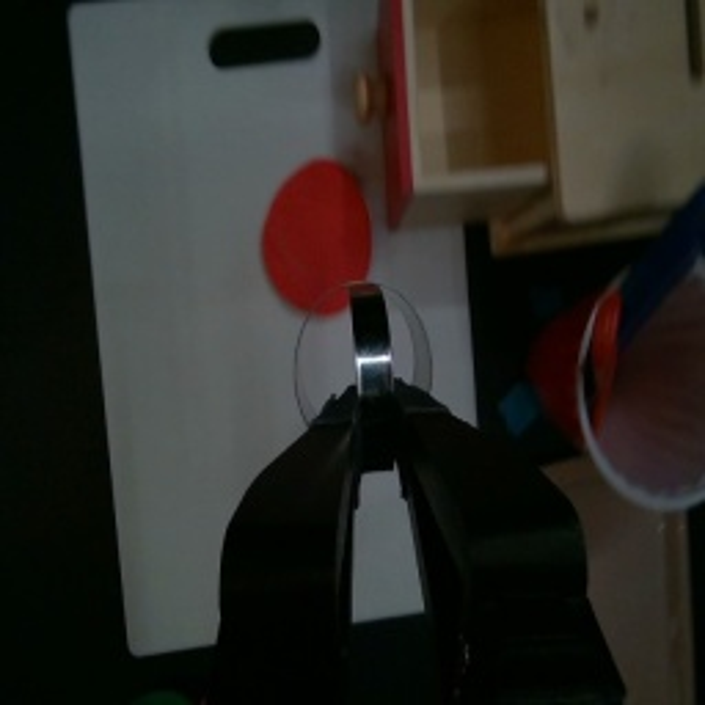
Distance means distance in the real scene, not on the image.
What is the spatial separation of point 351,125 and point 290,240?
0.219 feet

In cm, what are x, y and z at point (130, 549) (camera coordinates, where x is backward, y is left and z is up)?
(-27.2, 14.0, -9.4)

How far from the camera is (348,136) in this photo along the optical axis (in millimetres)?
271

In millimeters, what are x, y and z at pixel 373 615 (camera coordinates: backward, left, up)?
(-276, -15, -126)

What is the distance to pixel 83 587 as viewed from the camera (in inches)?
10.73

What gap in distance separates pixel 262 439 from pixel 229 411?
24 millimetres

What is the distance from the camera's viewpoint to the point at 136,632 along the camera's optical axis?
0.273 metres

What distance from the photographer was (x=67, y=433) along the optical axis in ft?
0.893

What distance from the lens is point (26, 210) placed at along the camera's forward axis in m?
0.272

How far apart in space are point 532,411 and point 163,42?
0.294 m

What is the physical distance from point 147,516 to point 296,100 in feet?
0.718

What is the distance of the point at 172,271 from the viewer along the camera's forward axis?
271 mm

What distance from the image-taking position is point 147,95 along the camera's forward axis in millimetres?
271

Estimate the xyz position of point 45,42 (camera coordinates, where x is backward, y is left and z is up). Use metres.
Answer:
(-0.271, 0.193, 0.148)

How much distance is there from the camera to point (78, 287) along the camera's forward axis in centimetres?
27.2

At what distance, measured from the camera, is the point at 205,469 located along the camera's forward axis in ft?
0.892

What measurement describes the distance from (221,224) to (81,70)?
11.6 centimetres

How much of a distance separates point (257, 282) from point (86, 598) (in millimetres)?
187
